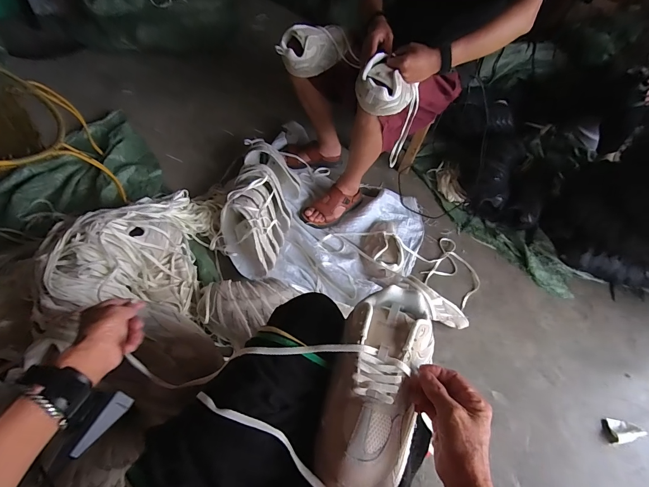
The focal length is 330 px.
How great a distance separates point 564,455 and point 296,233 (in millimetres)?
1103

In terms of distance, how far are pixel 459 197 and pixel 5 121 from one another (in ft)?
5.683

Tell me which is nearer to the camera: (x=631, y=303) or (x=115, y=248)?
(x=115, y=248)

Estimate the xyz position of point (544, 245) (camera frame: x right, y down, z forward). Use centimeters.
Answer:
(93.5, 0.8, 139.4)

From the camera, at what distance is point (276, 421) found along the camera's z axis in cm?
39.2

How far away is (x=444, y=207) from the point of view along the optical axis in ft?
4.784

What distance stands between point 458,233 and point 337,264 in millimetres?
618

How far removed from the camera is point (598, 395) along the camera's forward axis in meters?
1.131

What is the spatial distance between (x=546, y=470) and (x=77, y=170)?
7.161 feet

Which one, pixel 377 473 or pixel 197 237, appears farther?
pixel 197 237

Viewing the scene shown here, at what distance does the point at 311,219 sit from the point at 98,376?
0.944 meters

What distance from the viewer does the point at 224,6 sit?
74.74 inches

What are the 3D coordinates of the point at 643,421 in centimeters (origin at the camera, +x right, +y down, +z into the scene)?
(106.8, 59.8, 110.1)

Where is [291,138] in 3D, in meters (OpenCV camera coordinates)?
(-0.156, -0.504, 1.574)

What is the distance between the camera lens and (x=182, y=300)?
90.0cm

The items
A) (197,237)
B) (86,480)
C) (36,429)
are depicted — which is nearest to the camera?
(36,429)

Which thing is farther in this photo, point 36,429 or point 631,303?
point 631,303

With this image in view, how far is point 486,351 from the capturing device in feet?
3.753

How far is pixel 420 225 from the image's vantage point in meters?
1.387

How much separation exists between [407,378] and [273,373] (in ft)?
0.549

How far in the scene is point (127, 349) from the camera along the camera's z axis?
1.473 ft

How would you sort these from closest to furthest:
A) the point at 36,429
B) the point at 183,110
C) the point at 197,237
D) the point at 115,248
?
the point at 36,429, the point at 115,248, the point at 197,237, the point at 183,110

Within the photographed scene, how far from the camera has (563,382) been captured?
1.110 m
